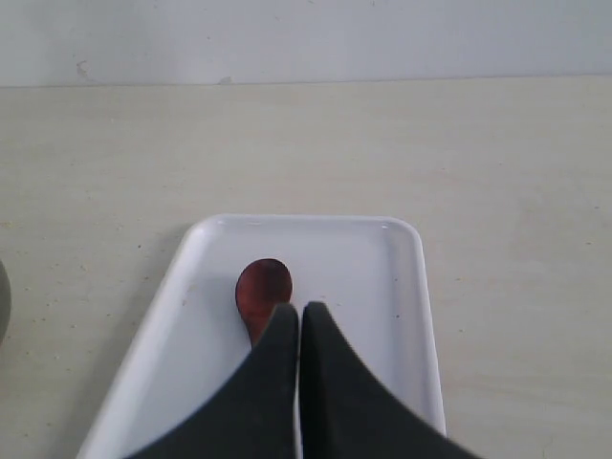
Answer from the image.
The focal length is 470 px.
> Does the tray at pixel (x=406, y=288) appear on the right-hand side relative to the gripper? Reply YES or NO.
YES.
> Robot self-check: advance 6.5 inches in gripper direction; still short of the tray at pixel (x=406, y=288)? Reply YES or NO.
YES.
